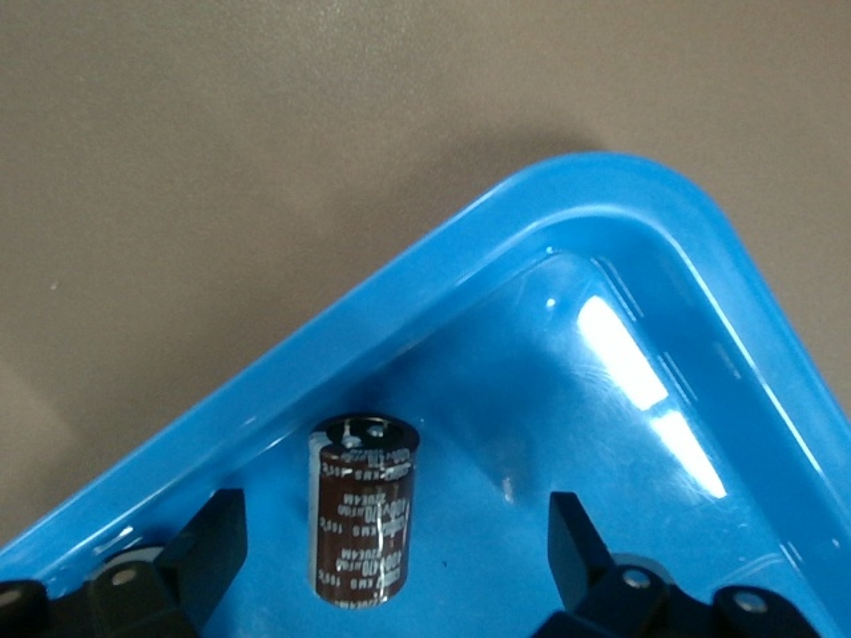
<question>the capacitor near (362,511) relative to the jaws, all three axes please</question>
<answer>0.7 cm left, 1.7 cm up and 3.0 cm back in the hand's frame.</answer>
